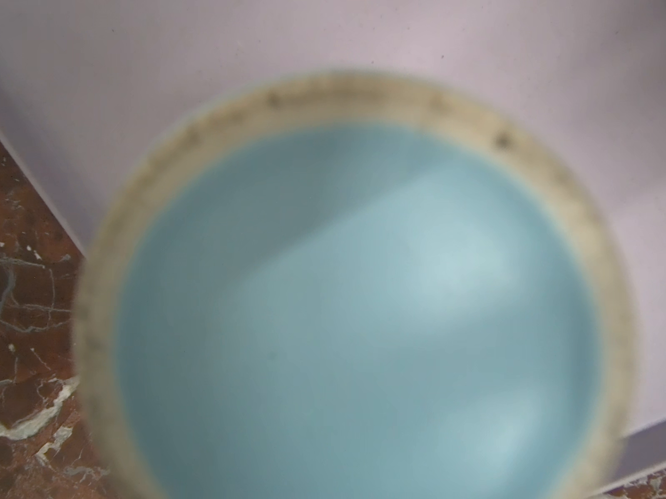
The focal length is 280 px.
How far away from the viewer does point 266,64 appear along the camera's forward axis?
0.392 ft

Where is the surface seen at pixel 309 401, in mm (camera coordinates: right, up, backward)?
(-7, -42, -82)

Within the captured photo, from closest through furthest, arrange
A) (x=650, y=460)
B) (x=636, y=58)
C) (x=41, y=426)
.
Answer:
(x=636, y=58) → (x=650, y=460) → (x=41, y=426)

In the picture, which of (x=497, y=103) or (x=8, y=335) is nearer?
(x=497, y=103)

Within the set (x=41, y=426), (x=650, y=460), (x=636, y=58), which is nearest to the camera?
(x=636, y=58)

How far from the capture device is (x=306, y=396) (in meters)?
0.082

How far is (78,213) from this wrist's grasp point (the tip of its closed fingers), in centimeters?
14.0

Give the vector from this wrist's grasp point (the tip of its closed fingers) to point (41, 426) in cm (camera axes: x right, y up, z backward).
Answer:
(-17.6, -5.3, -7.1)

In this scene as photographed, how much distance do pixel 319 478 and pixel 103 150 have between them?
15.8cm

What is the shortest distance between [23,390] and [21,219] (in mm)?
100

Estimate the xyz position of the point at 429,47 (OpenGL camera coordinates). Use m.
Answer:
(0.039, 0.077, -0.117)

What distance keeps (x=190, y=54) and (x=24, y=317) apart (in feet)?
0.544

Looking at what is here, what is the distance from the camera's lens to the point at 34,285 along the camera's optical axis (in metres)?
0.146

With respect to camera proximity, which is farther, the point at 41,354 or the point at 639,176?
the point at 41,354

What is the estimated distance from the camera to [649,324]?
0.139m

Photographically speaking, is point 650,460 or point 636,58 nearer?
point 636,58

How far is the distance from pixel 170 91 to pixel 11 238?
11.9 cm

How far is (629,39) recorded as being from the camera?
0.115m

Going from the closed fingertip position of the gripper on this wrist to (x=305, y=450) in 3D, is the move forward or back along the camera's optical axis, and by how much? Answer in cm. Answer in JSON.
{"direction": "back", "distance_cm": 2.7}

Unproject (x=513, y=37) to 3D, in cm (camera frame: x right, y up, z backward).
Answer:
(7.2, 7.9, -11.5)

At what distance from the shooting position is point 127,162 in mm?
129

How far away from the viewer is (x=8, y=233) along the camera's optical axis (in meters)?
0.141

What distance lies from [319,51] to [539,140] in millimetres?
99

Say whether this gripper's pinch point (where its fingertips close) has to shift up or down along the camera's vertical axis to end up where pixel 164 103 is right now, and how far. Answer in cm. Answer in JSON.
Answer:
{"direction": "up", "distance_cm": 11.3}

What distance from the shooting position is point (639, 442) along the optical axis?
0.149 m

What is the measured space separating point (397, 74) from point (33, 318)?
22.6cm

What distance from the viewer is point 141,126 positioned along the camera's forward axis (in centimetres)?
12.6
